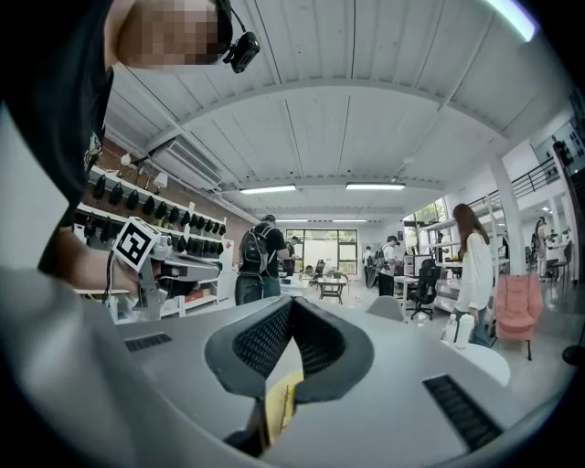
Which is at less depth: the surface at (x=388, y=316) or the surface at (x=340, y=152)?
the surface at (x=388, y=316)
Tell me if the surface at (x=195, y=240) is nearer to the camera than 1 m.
no
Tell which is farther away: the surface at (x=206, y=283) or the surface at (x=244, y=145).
the surface at (x=206, y=283)
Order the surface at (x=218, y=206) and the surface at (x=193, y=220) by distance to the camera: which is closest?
the surface at (x=193, y=220)
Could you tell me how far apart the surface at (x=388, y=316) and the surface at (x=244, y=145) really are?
approximately 3.1 m
